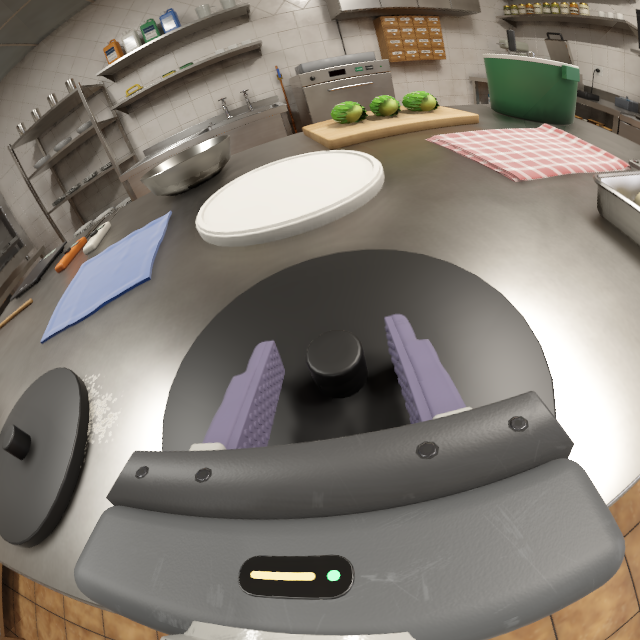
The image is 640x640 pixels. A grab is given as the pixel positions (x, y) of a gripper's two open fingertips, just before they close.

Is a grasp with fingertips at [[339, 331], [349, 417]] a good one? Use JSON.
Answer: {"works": true}

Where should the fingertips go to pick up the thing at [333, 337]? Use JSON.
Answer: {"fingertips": [[293, 386], [385, 355]]}

